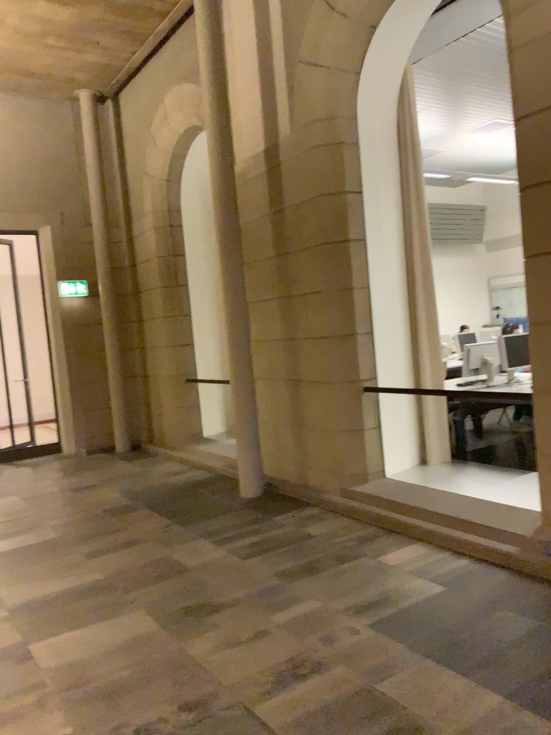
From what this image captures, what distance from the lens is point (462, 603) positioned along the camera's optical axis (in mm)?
3078

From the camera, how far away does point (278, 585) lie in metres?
3.48

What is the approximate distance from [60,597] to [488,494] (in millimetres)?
2906

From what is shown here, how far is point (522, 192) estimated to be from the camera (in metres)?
3.51

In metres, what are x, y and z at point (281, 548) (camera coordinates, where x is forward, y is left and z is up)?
(4.07, -0.05, -1.26)

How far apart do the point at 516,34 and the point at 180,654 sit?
3.68m

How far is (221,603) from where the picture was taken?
3.31m

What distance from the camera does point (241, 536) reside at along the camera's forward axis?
4355 millimetres

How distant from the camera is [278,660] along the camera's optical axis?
269 centimetres

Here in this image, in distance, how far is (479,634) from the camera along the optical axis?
109 inches

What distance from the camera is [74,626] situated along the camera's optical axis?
3.19 metres

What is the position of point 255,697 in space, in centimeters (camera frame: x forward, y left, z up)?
(243, 7, -134)

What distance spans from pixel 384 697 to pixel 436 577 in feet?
3.81

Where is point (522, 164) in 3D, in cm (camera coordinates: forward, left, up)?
(350, -142, 112)

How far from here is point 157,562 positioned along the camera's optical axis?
398 cm
